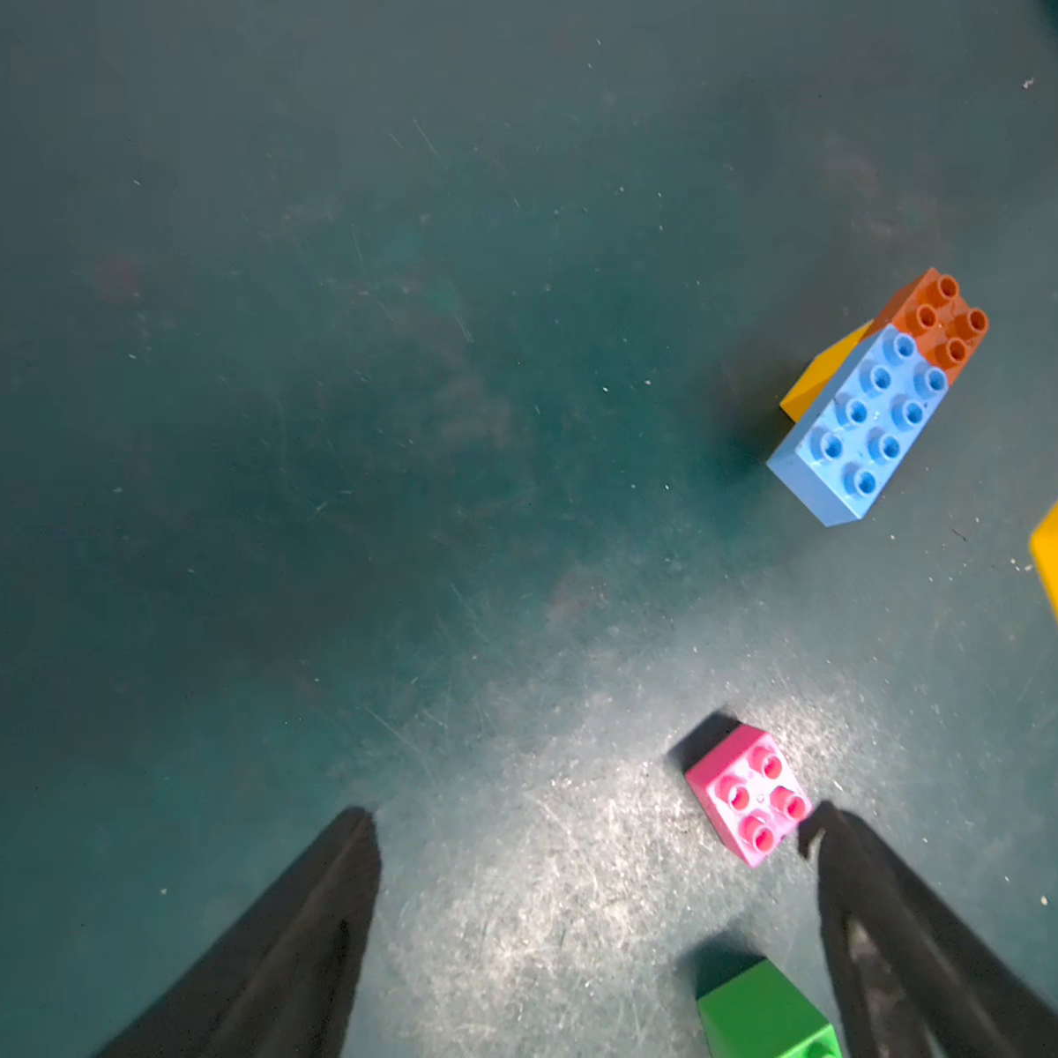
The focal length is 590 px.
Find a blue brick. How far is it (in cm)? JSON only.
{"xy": [841, 453], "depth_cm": 18.8}
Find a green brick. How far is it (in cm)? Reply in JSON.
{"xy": [758, 1016], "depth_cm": 19.6}
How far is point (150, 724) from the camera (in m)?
0.180
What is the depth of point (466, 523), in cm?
21.4
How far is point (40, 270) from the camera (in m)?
0.191
